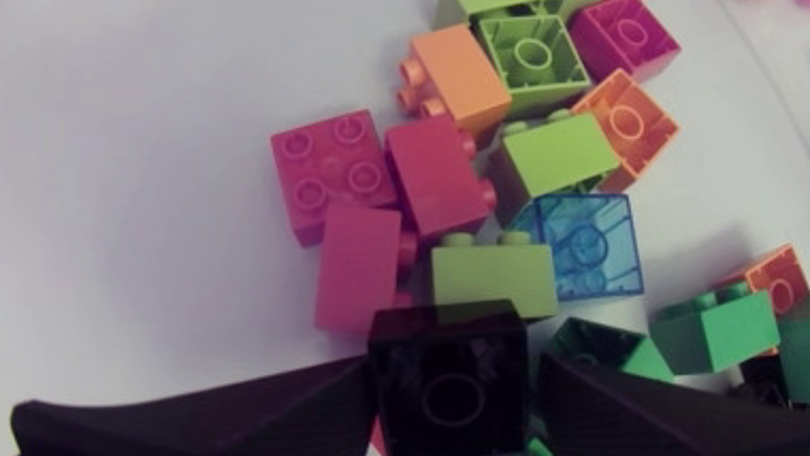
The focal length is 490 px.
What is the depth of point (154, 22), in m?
0.16
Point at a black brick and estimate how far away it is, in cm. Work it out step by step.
Position in the image: (446, 373)
Opposite edges: (371, 393), (528, 378)
Size in the image = sqrt((528 - 371)^2 + (393 - 378)^2) = 158 px
Physical size ≈ 3.3 cm
Depth = focal length * physical size / size in the image = 490 * 3.3 / 158 = 10.2 cm
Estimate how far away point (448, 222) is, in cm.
12.3
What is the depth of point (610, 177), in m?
0.16
